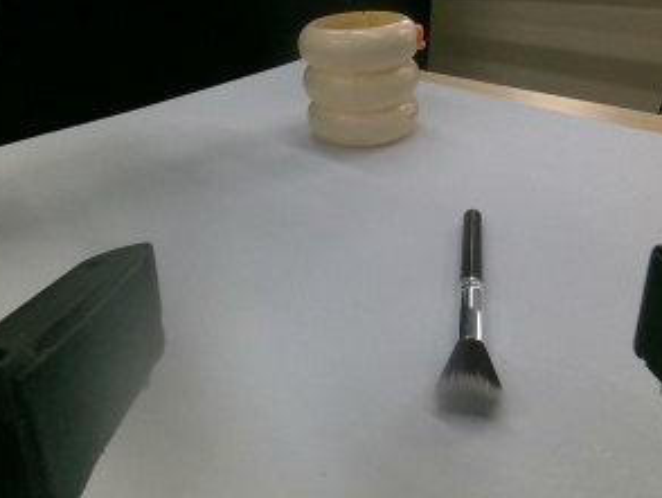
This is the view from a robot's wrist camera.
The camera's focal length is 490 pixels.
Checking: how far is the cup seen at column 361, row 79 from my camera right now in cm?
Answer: 39.4
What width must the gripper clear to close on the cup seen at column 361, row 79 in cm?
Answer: 9.6
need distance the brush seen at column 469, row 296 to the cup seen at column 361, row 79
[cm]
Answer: 22.0
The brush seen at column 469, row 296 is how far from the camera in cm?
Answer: 24.3
